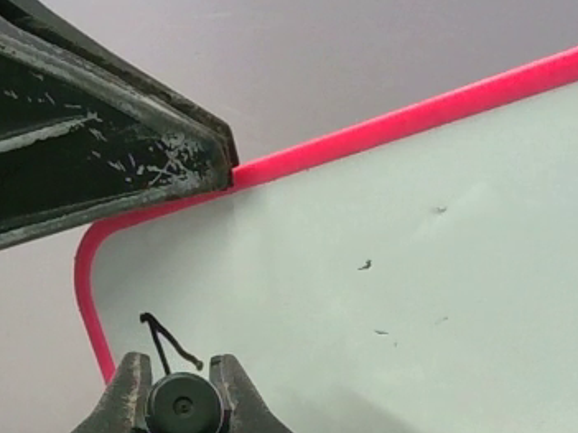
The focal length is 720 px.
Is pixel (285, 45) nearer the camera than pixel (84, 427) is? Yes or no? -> No
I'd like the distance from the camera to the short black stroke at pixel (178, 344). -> ~19.5 centimeters
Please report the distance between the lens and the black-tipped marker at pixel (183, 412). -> ~11.1 centimeters
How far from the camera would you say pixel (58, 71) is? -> ~16.4 centimeters
